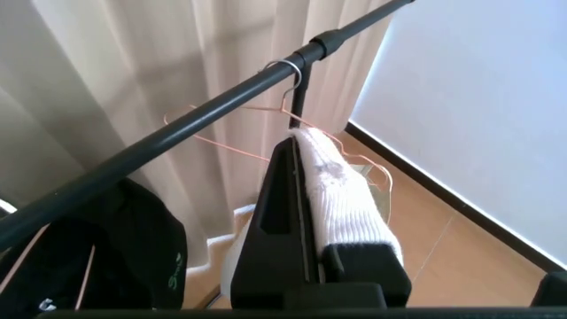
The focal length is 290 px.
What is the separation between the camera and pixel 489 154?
1.385 meters

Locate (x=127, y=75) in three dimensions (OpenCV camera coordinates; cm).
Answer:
(-27.3, -14.8, 52.2)

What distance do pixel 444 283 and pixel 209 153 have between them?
1309mm

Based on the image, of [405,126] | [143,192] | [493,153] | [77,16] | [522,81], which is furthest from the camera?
[405,126]

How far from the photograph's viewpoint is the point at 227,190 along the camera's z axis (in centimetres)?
104.1

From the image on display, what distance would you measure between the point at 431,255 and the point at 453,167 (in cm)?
48.2

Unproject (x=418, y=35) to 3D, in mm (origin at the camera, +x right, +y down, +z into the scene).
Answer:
(623, -552, 1295)

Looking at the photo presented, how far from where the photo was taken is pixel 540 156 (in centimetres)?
124.2

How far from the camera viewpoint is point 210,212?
1.156 meters

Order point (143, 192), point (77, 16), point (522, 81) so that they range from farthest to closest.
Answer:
point (522, 81) → point (143, 192) → point (77, 16)

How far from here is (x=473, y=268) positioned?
4.793 feet

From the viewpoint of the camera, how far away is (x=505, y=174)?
1.385 m

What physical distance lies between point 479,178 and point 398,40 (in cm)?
82.1

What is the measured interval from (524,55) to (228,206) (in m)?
1.265

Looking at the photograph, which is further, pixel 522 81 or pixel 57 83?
pixel 522 81

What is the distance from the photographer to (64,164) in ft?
1.758

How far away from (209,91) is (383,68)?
1125 millimetres

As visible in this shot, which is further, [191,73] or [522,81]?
[522,81]

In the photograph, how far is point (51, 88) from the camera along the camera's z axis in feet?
1.435

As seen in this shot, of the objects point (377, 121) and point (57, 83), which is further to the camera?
point (377, 121)

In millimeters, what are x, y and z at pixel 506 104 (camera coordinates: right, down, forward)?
(958, -228, 1216)

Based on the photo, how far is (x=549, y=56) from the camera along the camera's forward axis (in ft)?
3.414

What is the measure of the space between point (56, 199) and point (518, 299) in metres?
1.862
